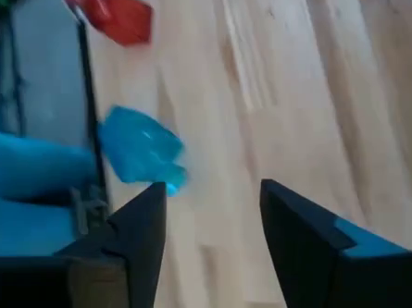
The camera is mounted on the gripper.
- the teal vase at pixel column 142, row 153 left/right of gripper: left
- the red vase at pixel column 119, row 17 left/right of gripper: left
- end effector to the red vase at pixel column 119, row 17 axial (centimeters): 30.9
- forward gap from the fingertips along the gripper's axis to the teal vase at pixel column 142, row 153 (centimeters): 23.0
